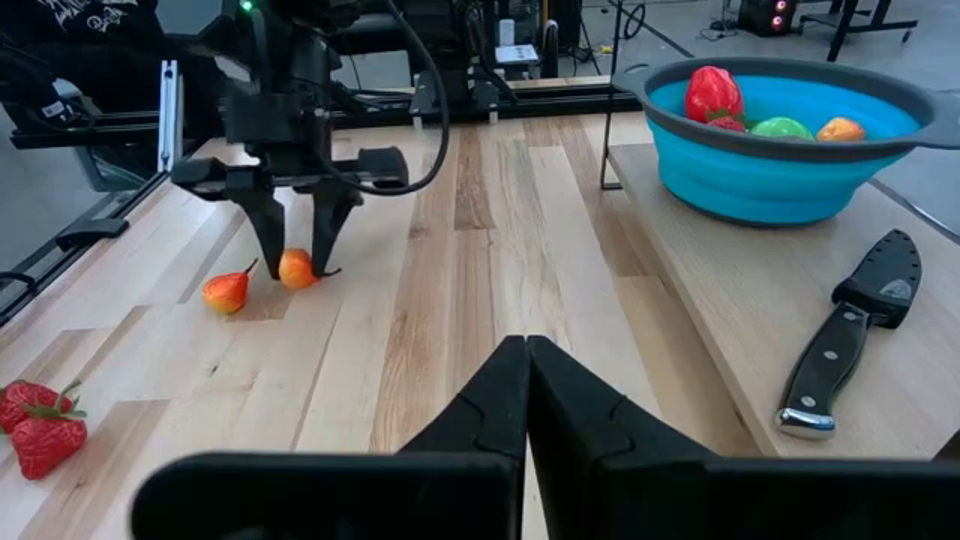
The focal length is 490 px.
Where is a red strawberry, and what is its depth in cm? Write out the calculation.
Location: (48, 437)
Edges: (28, 413), (65, 459)
Apparent span = sqrt((65 - 28)^2 + (459 - 413)^2) = 59 px
True span ≈ 3.4 cm
Distance = focal length * true span / apparent span = 490 * 3.4 / 59 = 28.2 cm
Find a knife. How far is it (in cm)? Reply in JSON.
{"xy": [875, 294], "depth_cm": 27.6}
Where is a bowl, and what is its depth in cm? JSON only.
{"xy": [761, 180], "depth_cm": 31.7}
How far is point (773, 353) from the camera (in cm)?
26.5
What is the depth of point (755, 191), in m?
0.33
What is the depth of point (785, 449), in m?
0.22
